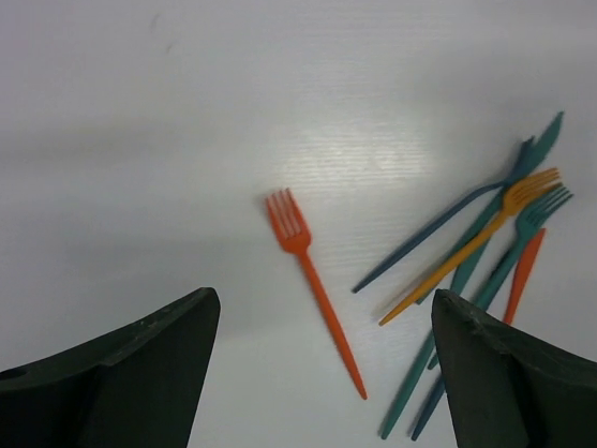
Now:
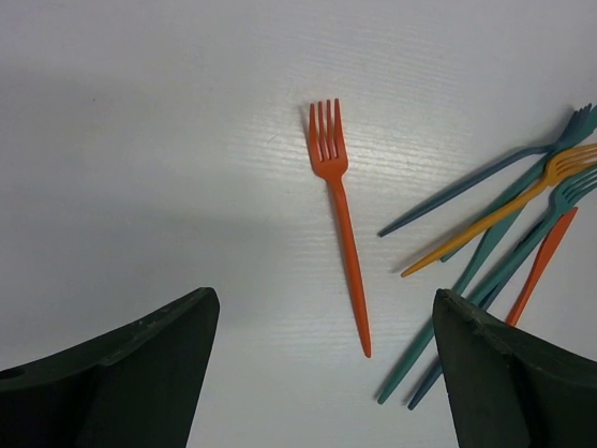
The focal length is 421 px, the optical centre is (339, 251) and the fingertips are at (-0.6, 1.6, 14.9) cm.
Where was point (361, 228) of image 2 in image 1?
[335, 289]
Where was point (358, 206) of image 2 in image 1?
[328, 271]
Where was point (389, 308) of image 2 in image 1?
[376, 353]
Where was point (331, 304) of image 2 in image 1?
[320, 358]
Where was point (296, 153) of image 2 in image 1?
[263, 237]
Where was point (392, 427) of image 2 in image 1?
out of view
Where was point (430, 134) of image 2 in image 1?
[383, 195]
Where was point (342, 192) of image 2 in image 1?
[310, 262]
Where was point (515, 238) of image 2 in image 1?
[486, 269]
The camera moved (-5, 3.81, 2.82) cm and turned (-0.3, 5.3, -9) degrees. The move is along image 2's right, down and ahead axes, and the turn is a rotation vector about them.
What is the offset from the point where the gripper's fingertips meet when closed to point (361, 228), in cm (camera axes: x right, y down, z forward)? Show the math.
Match in image 1: (335, 289)
Lens distortion: small
Corrected for the turn = (335, 289) rotated by (0.3, -5.3, 9) degrees = (290, 283)
Disparity in x = 290 - 361 = -71 px
Pixels from centre = 290 - 339 = -49 px
Depth = (focal length * move right - pixels from centre * move ahead) / disparity = (421 * (-5) - (-49) * 2.82) / (-71) = (-2105 - (-138.18)) / (-71) = -1966.82 / (-71) = 27.7 cm
Right of the camera = (x - centre x) * depth / focal length = (361 - 339) * 27.7 / 421 = 1.4 cm
Down from the camera = (y - centre y) * depth / focal length = (228 - 251) * 27.7 / 421 = -1.5 cm
From the fingertips = (right, down, depth) - fingertips = (1.4, -1.5, 27.7) - (-0.6, 1.6, 14.9) = (2.0, -3.1, 12.8) cm
Would the fingertips close on that exact spot? no
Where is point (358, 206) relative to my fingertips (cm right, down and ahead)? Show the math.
Match in image 1: (328, 271)
Lens distortion: small
Corrected for the turn = (328, 271) rotated by (0.3, -5.3, 9) degrees = (286, 264)
Disparity in x = 286 - 358 = -72 px
Pixels from centre = 286 - 339 = -53 px
Depth = (focal length * move right - pixels from centre * move ahead) / disparity = (421 * (-5) - (-53) * 2.82) / (-72) = (-2105 - (-149.46)) / (-72) = -1955.54 / (-72) = 27.2 cm
Right of the camera = (x - centre x) * depth / focal length = (358 - 339) * 27.2 / 421 = 1.2 cm
Down from the camera = (y - centre y) * depth / focal length = (206 - 251) * 27.2 / 421 = -2.9 cm
From the fingertips = (right, down, depth) - fingertips = (1.2, -2.9, 27.2) - (-0.6, 1.6, 14.9) = (1.8, -4.5, 12.3) cm
Would the fingertips close on that exact spot? no
